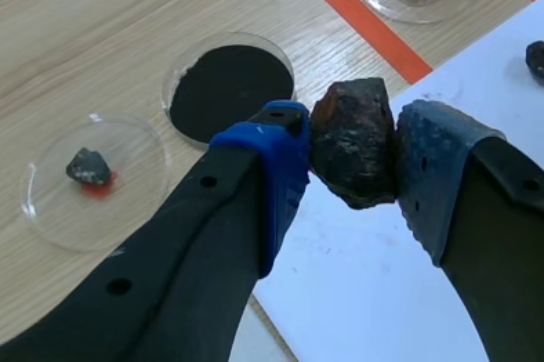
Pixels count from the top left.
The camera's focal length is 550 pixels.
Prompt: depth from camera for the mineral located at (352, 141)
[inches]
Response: Approximately 5.5 inches.

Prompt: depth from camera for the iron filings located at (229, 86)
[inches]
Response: Approximately 14.5 inches.

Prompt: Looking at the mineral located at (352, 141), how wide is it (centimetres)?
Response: Approximately 2.2 centimetres.

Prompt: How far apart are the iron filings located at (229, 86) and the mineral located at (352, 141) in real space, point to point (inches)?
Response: Approximately 9.5 inches.

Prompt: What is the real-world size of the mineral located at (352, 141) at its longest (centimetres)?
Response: Approximately 3.4 centimetres.

